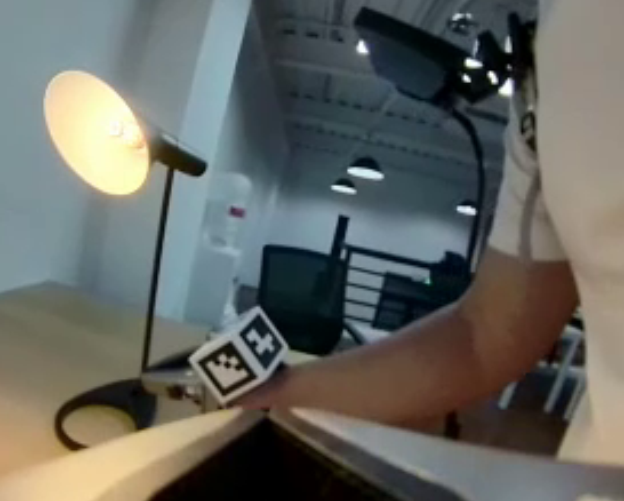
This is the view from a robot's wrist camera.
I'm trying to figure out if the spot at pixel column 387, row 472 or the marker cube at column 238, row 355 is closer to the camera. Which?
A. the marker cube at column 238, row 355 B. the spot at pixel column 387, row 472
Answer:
B
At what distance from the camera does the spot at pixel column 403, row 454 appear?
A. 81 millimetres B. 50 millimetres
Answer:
A
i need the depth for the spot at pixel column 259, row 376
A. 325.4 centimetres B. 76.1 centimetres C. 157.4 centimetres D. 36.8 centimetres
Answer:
D
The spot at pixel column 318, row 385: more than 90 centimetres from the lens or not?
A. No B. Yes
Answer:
A
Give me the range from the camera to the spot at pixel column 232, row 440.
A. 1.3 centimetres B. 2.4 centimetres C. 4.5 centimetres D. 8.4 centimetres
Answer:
D
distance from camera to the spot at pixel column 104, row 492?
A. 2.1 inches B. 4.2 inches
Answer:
A
